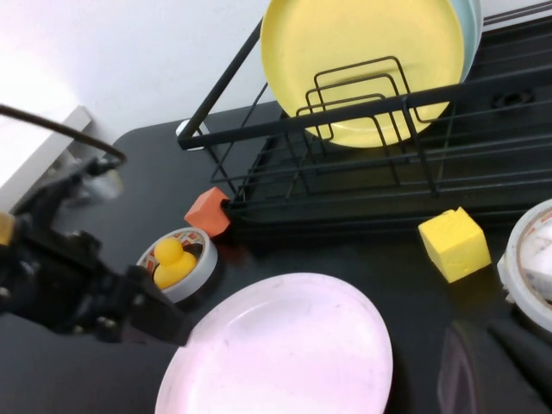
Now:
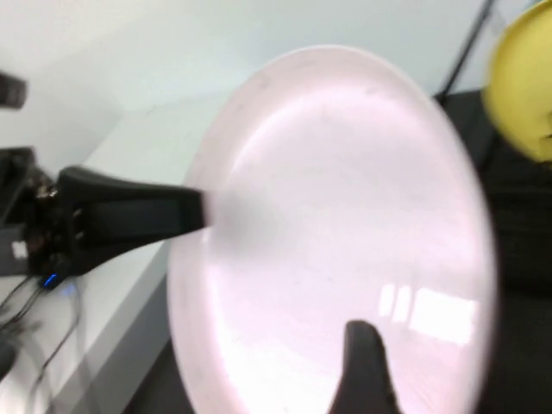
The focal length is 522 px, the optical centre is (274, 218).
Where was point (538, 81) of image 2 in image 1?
[291, 68]
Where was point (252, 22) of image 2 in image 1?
[41, 45]
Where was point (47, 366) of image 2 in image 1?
out of view
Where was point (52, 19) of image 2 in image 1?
out of view
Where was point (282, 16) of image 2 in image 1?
[72, 39]
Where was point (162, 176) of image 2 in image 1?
out of view
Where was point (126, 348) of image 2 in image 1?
out of view
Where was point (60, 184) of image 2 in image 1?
moved
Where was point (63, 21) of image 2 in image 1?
out of view
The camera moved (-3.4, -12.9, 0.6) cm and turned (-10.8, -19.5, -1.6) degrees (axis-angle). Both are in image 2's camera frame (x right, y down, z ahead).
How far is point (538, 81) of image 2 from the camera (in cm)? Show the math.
Match in image 1: (291, 68)
Lens distortion: small
Corrected for the turn = (291, 68) rotated by (10.8, 19.5, 1.6) degrees = (495, -61)
Shift in y = -61 - 81 = -142 px
Pixels from centre = -61 - 218 = -279 px
Depth = (focal length * move down - pixels from centre * move ahead) / shift = (522 * (-12.9) - (-279) * 0.6) / (-142) = (-6733.8 - (-167.4)) / (-142) = -6566.4 / (-142) = 46.2 cm
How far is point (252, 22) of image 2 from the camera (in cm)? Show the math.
Match in image 1: (41, 45)
Lens distortion: small
Corrected for the turn = (41, 45) rotated by (10.8, 19.5, 1.6) degrees = (229, -56)
Shift in y = -56 - 22 = -78 px
Pixels from centre = -56 - 218 = -274 px
Depth = (focal length * move down - pixels from centre * move ahead) / shift = (522 * (-12.9) - (-274) * 0.6) / (-78) = (-6733.8 - (-164.4)) / (-78) = -6569.4 / (-78) = 84.2 cm
